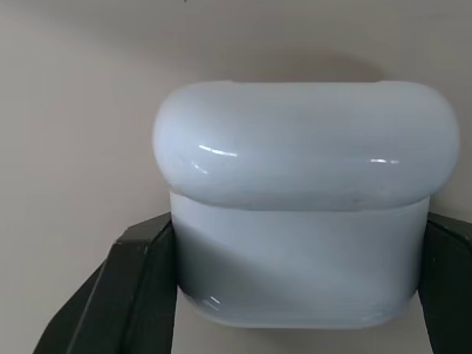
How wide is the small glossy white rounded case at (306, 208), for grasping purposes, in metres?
0.047 m
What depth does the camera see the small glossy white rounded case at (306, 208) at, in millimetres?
79 mm.
